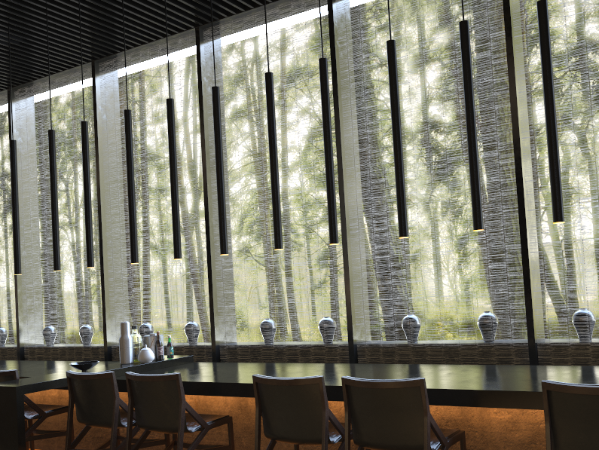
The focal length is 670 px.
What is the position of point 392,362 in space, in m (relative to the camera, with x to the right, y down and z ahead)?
(0.77, 1.14, 5.51)

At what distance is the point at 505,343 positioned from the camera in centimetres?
503

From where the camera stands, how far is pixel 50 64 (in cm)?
758

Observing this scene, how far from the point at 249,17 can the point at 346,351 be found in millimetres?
3314

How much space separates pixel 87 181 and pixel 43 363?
209 cm

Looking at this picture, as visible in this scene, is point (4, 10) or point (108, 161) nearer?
point (4, 10)

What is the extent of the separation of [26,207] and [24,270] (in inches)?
30.1

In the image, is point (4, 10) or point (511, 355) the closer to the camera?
point (511, 355)

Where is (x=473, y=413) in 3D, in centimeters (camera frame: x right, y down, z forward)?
(102, 111, 387)

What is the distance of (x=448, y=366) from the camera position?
14.9 ft

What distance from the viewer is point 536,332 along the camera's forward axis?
493cm

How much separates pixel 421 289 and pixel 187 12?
135 inches

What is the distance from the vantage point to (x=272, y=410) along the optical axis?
3718 mm

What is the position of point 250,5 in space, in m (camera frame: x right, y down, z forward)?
(-0.45, -2.02, 6.27)

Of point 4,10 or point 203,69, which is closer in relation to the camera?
point 4,10

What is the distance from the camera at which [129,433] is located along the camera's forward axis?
424 centimetres

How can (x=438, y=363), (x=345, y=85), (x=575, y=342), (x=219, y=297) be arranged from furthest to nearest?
1. (x=219, y=297)
2. (x=345, y=85)
3. (x=438, y=363)
4. (x=575, y=342)

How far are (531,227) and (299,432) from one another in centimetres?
255

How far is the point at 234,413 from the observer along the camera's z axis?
4.77 metres

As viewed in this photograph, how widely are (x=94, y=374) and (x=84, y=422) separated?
44 cm

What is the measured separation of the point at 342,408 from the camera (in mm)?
4322

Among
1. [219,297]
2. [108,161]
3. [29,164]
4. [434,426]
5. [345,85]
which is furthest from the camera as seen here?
[29,164]

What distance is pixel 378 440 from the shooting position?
339 centimetres
